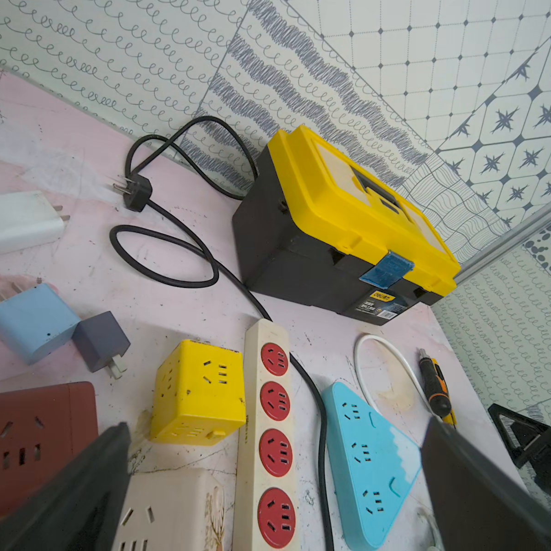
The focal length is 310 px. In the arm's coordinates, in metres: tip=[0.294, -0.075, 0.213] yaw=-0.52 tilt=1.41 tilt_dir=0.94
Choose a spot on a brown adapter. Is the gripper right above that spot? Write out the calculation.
Brown adapter: at (27, 448)
Going straight down, the gripper lands: below the image
Error right in the image ≈ -0.069 m
Error up in the image ≈ 0.030 m
Image right, in the arm's axes = (cos(yaw), sin(yaw)) = (cos(-0.52), sin(-0.52)) = (0.868, -0.497)
Image up, in the arm's axes = (-sin(yaw), cos(yaw)) = (0.497, 0.868)
Move = error right · image right + error up · image up = -0.069 · (0.868, -0.497) + 0.030 · (0.497, 0.868) = (-0.045, 0.060) m
Target = tip + move = (0.294, -0.075) + (-0.045, 0.060) = (0.249, -0.015) m
Distance to move = √((-0.045)² + 0.060²) = 0.075 m
Lined up (within 0.02 m)? 0.075 ≥ 0.02, so no
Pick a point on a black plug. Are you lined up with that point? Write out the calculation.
Black plug: at (135, 191)
Going straight down, the gripper lands: below the image
Error right in the image ≈ -0.106 m
Error up in the image ≈ 0.298 m
Image right, in the arm's axes = (cos(yaw), sin(yaw)) = (cos(-0.52), sin(-0.52)) = (0.868, -0.497)
Image up, in the arm's axes = (-sin(yaw), cos(yaw)) = (0.497, 0.868)
Move = error right · image right + error up · image up = -0.106 · (0.868, -0.497) + 0.298 · (0.497, 0.868) = (0.056, 0.311) m
Target = tip + move = (0.294, -0.075) + (0.056, 0.311) = (0.350, 0.236) m
Distance to move = √(0.056² + 0.311²) = 0.316 m
Lined up (within 0.02 m)? 0.316 ≥ 0.02, so no
